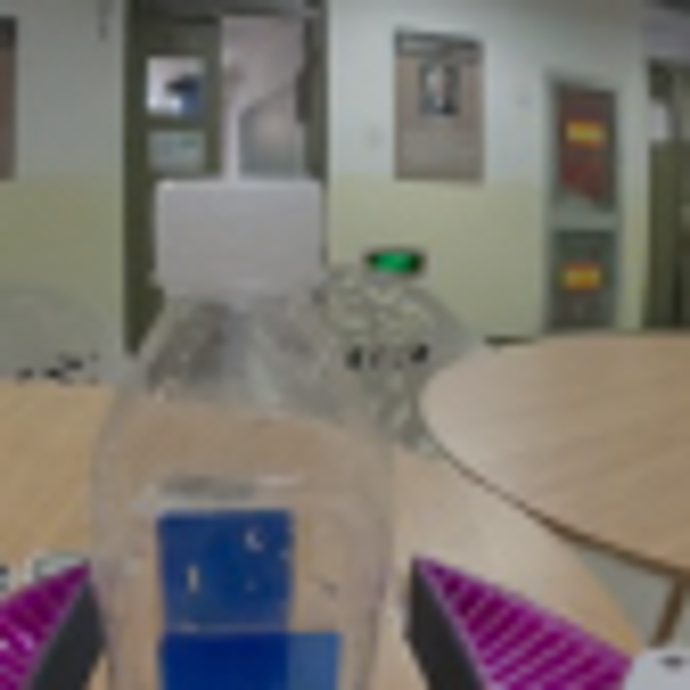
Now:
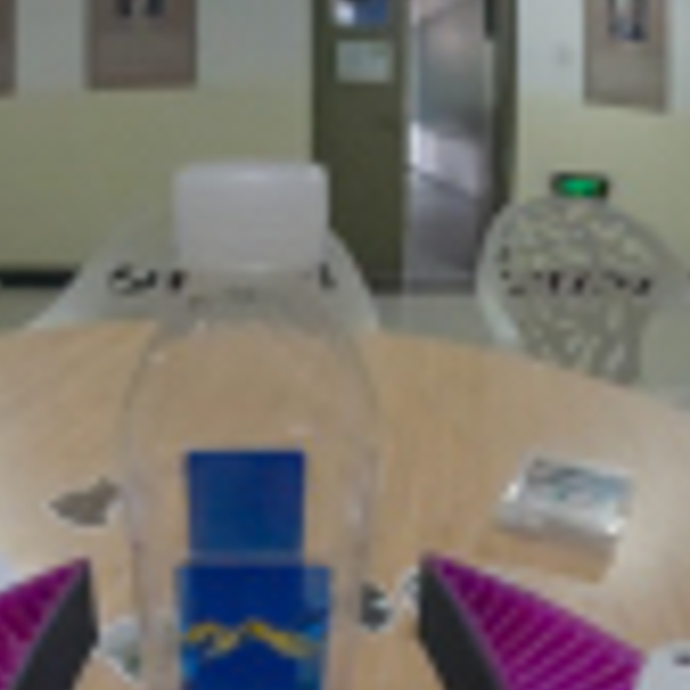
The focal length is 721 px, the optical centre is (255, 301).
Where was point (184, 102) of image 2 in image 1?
[2, 194]
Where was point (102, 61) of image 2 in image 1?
out of view
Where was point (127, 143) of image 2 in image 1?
out of view
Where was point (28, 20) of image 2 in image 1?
out of view
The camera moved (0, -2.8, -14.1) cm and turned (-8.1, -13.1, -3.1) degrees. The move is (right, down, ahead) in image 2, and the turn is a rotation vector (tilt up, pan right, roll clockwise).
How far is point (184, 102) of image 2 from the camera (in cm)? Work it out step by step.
In image 1: (2, 194)
Lens distortion: too large to triangulate
Depth ≈ 409.9 cm
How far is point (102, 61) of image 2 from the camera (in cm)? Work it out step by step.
In image 1: out of view, so can't triangulate
Depth ≈ 402.4 cm
